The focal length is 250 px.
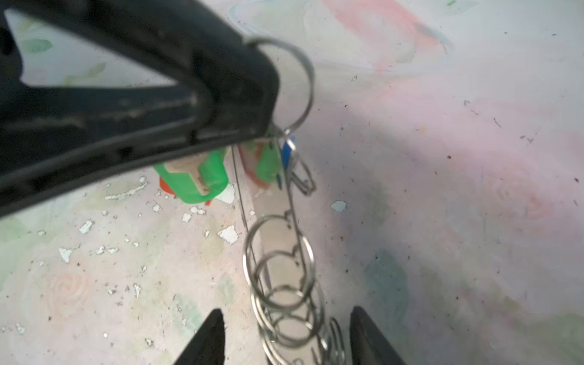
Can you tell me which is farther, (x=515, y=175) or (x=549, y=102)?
(x=549, y=102)

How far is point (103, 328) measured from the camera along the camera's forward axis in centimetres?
18.3

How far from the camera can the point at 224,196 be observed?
0.718ft

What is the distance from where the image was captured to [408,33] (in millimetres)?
289

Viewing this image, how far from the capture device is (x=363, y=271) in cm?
19.1

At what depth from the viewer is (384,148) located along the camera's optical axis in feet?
0.759

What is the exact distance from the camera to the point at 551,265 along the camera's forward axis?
18.7cm

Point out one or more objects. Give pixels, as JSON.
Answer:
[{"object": "blue tag", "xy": [287, 155]}, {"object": "green tag", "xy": [190, 183]}]

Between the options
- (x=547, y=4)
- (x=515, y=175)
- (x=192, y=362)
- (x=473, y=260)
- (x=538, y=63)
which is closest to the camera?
(x=192, y=362)

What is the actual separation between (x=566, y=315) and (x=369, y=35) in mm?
285

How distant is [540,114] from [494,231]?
12.6cm

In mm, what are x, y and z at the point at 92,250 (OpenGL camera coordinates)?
(-170, -54, -207)

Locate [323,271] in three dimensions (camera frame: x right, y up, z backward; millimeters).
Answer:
(23, -63, -191)

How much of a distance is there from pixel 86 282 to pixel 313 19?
1.131ft

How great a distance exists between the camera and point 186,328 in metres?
0.181

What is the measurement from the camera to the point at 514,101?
0.245 meters

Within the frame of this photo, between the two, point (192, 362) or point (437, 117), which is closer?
point (192, 362)

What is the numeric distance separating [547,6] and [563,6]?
17 mm
